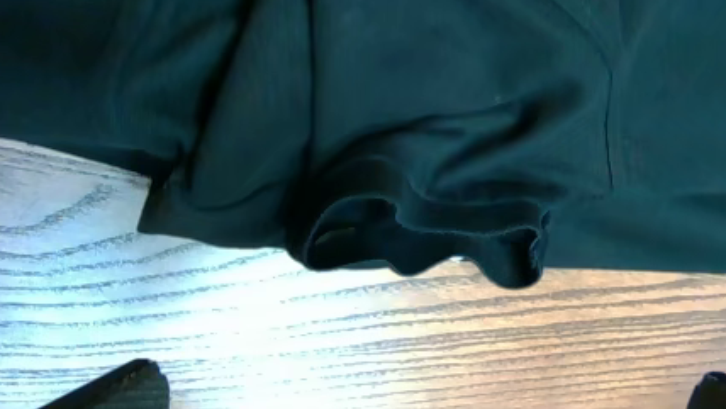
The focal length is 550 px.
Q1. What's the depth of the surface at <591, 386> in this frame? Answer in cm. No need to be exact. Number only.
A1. 33

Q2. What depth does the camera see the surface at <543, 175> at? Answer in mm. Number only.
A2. 240

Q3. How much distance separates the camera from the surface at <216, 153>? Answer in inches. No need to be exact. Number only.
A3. 8

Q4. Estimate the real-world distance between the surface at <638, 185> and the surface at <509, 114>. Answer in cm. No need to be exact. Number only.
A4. 9

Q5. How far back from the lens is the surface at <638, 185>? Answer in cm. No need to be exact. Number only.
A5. 26

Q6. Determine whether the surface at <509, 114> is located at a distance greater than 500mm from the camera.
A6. no

